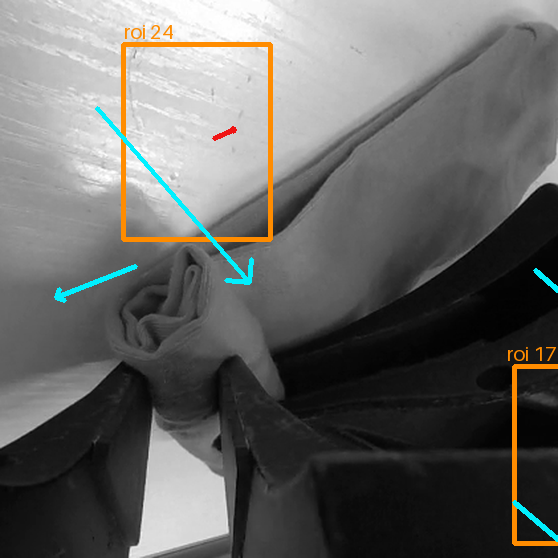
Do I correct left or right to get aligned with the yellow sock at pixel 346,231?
right
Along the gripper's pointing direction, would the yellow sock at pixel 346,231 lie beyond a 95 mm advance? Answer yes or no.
no
